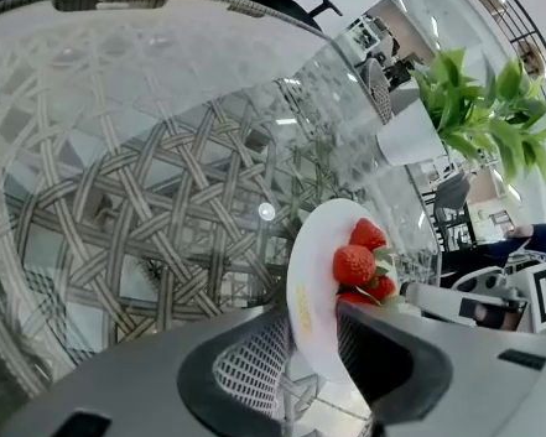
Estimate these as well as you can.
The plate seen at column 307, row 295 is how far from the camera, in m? Close to 0.101 m.
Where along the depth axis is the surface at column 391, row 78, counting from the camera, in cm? It's about 280.1 cm away.
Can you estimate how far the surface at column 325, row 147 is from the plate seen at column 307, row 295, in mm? 168 mm
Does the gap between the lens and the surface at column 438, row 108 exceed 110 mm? Yes
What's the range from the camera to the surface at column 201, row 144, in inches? Looks like 5.0 in.
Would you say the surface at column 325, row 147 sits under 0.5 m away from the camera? Yes
